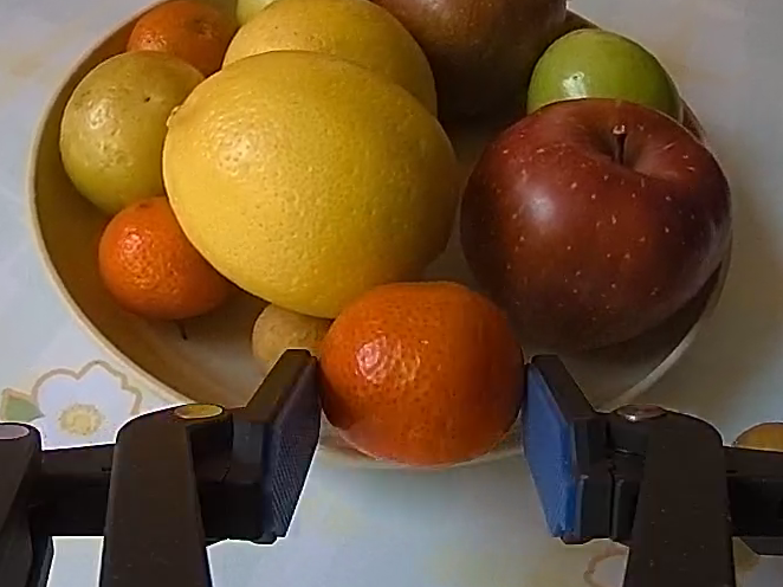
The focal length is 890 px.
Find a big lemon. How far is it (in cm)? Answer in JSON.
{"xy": [311, 176], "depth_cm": 16.9}
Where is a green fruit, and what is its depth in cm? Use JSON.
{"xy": [121, 107], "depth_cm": 21.4}
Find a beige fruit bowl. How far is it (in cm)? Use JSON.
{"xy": [199, 363], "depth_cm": 20.6}
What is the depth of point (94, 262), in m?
0.211
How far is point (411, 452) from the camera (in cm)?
14.3
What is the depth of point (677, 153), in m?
0.204
